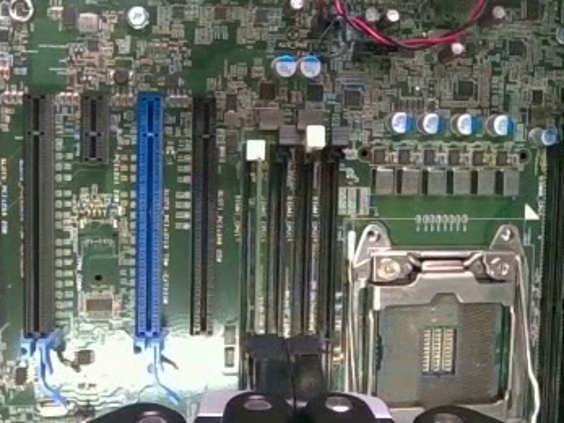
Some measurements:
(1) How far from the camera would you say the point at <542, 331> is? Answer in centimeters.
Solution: Roughly 27 centimeters.
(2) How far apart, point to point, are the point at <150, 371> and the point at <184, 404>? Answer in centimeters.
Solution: ~2 centimeters
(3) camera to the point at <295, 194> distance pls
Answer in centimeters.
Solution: The camera is 25 centimeters from the point at <295, 194>.
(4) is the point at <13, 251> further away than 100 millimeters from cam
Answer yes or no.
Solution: yes
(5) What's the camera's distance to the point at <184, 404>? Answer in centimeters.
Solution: I'd say 26 centimeters.
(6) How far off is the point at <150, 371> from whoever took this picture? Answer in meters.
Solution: Around 0.25 meters.
